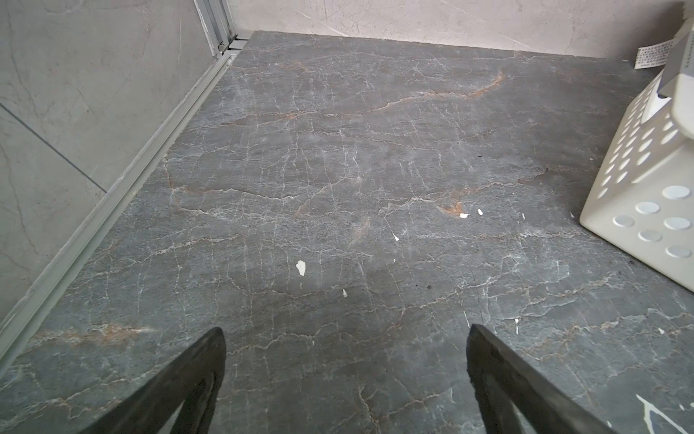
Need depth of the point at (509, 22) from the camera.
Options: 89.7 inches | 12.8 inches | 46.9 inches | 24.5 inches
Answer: 12.8 inches
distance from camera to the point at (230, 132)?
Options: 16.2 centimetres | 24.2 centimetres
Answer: 24.2 centimetres
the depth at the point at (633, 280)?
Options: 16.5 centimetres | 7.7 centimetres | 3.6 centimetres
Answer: 16.5 centimetres
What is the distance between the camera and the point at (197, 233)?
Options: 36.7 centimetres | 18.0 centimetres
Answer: 18.0 centimetres
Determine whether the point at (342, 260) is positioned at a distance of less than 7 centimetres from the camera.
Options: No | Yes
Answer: No
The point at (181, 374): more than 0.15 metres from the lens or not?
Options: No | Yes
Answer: No
